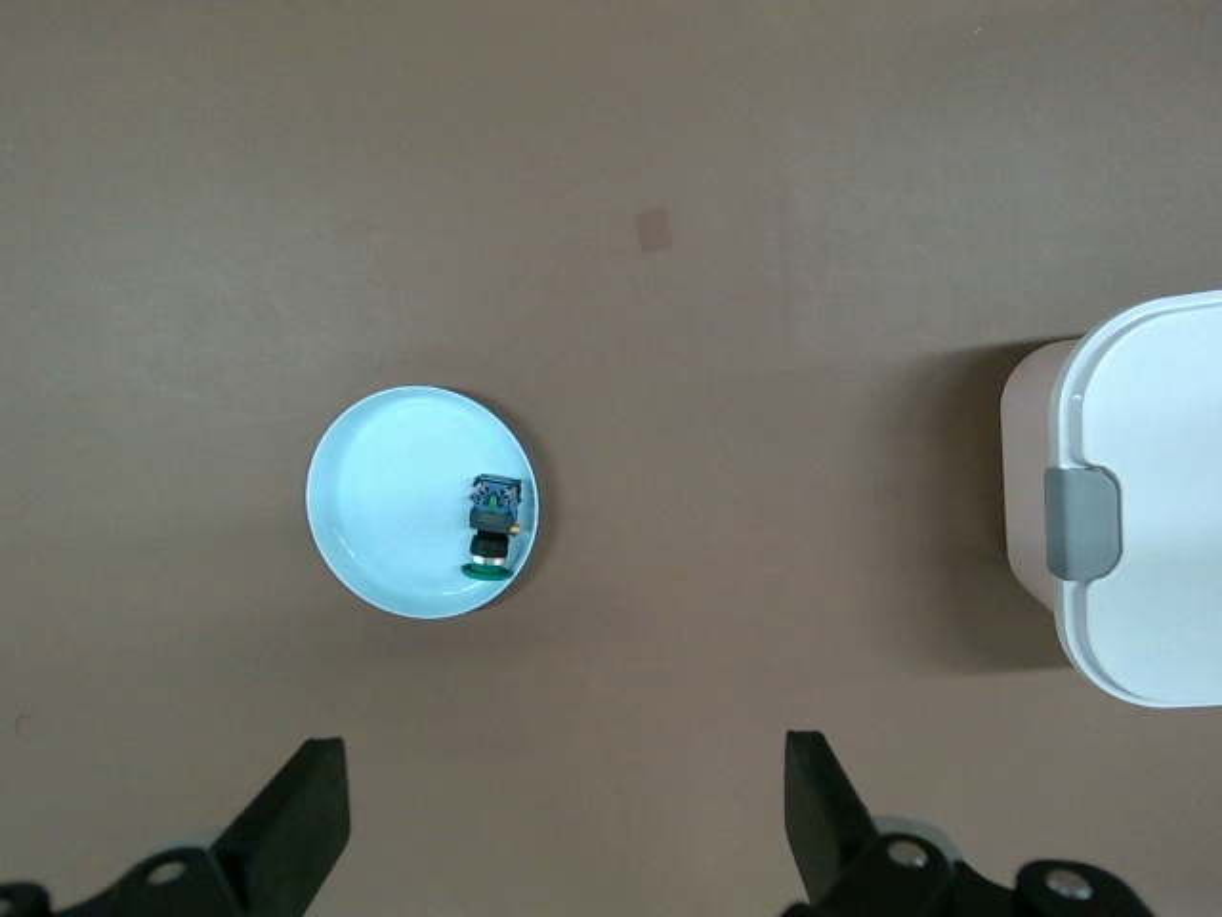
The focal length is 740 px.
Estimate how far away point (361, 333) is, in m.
0.579
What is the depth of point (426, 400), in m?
0.580
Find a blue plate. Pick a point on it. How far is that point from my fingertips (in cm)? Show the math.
Where the fingertips would meet: pixel (570, 746), depth ~ 16.4 cm
Blue plate: pixel (373, 526), depth ~ 60.0 cm
Forward = object depth - fingertip depth = 60.0 - 16.4 = 43.6 cm
Right of the fingertips ~ -18.8 cm
Down from the fingertips ~ -1.4 cm
Straight-line distance = sqrt(forward**2 + right**2 + down**2) = sqrt(43.6**2 + (-18.8)**2 + (-1.4)**2) = 47.5 cm
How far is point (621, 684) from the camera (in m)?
0.610
